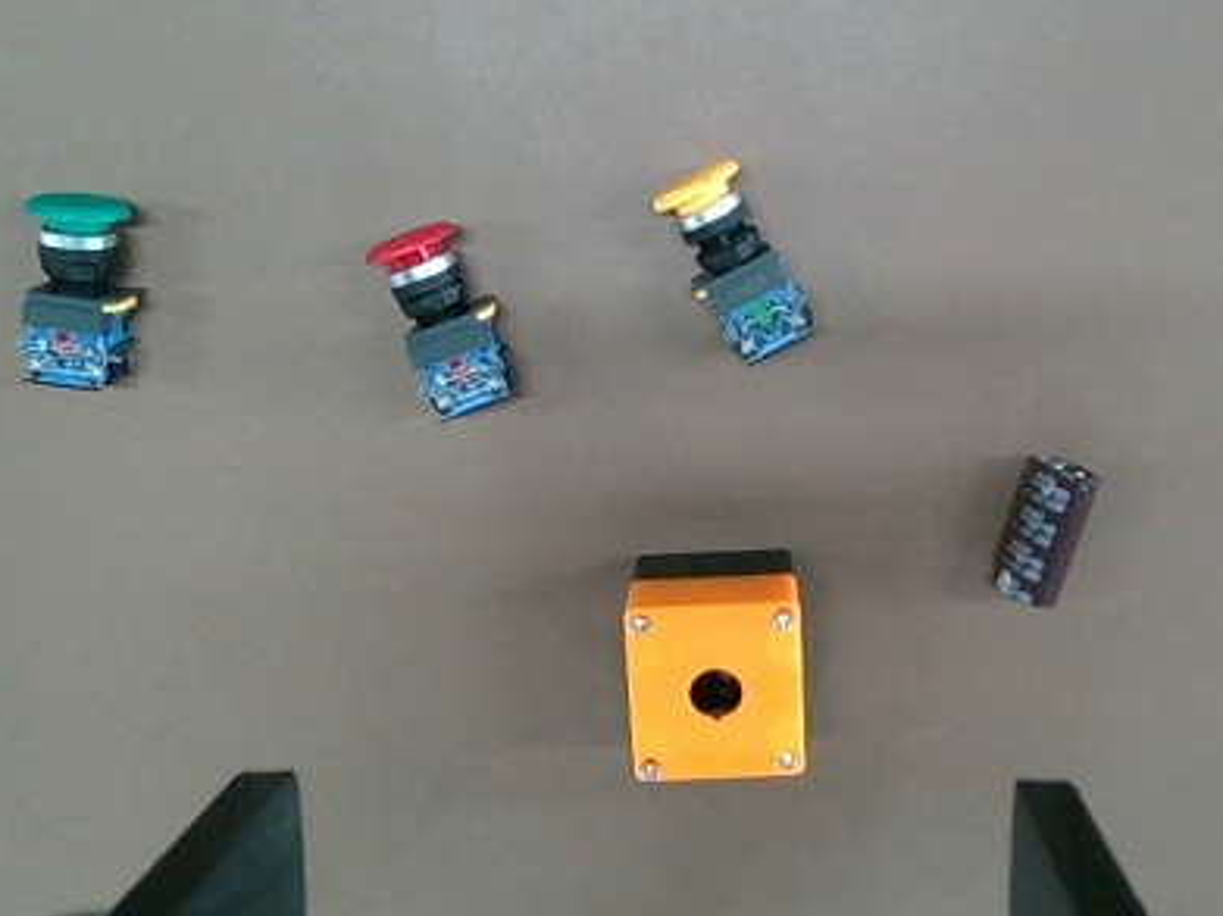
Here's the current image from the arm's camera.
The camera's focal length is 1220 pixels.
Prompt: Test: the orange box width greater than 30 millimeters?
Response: yes

